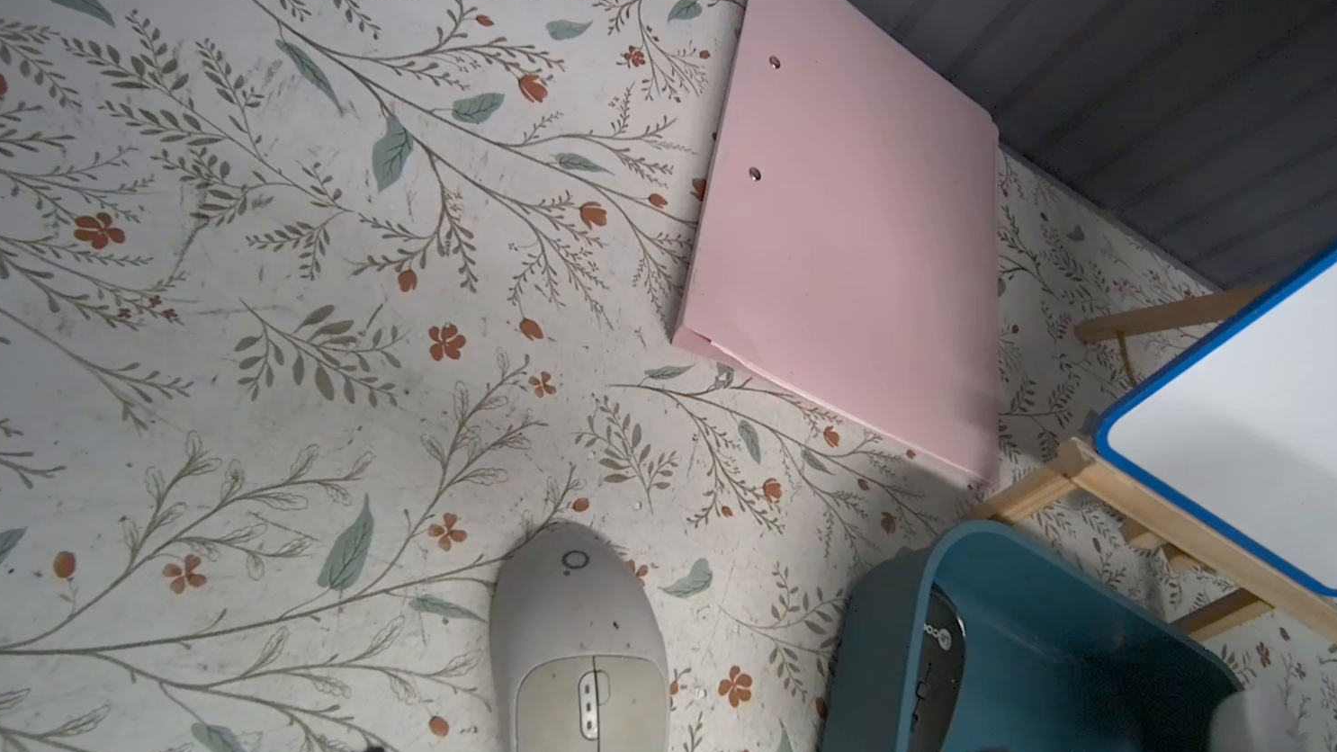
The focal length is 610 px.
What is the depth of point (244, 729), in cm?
20.6
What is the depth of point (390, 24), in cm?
30.3
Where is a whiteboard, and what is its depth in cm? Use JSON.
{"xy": [1333, 430], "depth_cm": 28.2}
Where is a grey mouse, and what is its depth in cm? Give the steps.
Location: (578, 644)
Opposite edges: (497, 695), (667, 672)
Size in the image = √((667 - 497)² + (695 - 672)²) = 172 px
Actual size ≈ 6.3 cm
Distance = focal length · actual size / size in the image = 610 · 6.3 / 172 = 22.3 cm
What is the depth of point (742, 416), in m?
0.324
